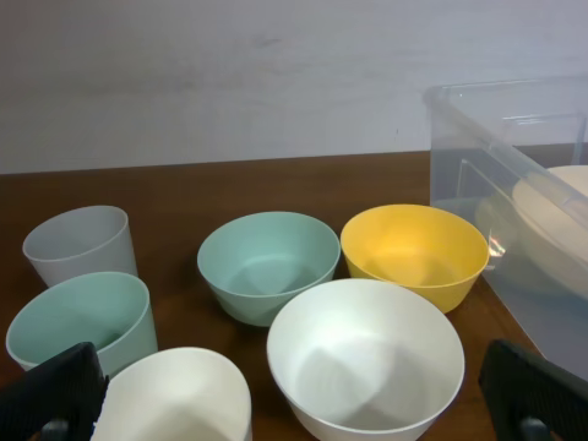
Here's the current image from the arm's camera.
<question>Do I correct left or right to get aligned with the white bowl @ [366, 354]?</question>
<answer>right</answer>
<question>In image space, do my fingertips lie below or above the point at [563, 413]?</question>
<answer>above</answer>
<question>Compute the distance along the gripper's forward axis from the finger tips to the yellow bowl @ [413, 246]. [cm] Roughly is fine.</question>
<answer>27 cm</answer>
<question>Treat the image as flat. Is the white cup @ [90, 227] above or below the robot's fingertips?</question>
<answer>above</answer>
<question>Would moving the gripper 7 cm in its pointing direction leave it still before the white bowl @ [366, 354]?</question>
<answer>yes</answer>
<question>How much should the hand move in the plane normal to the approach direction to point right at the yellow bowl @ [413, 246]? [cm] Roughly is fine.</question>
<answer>11 cm to the right, 12 cm down</answer>
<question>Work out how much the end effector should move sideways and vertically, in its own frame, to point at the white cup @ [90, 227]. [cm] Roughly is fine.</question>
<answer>18 cm to the left, 8 cm down</answer>
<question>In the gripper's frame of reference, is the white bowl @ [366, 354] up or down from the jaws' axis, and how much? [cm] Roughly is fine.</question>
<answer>14 cm down</answer>
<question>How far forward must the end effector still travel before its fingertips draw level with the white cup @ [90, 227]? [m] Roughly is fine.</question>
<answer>0.23 m</answer>
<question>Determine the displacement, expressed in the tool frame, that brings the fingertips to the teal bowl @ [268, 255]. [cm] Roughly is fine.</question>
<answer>3 cm to the left, 13 cm down, 27 cm forward</answer>
